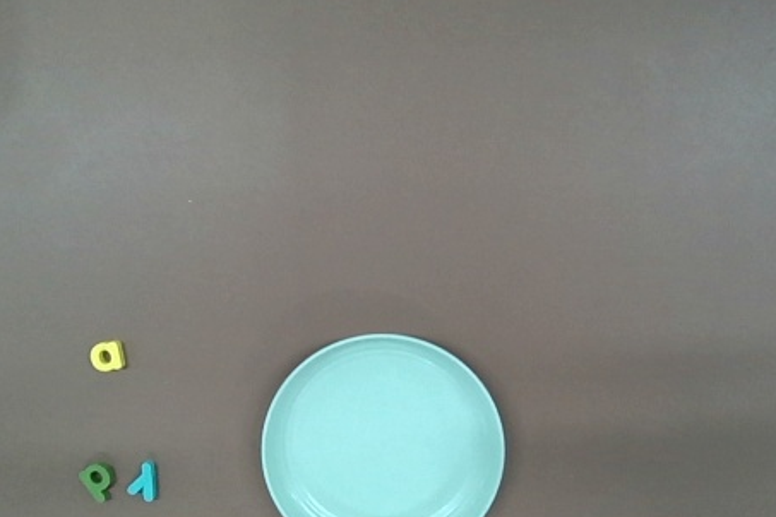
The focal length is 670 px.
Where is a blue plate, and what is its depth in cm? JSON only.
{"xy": [382, 433], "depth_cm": 55.8}
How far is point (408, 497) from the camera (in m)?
0.57
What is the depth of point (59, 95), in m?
0.53
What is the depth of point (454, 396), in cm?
54.8
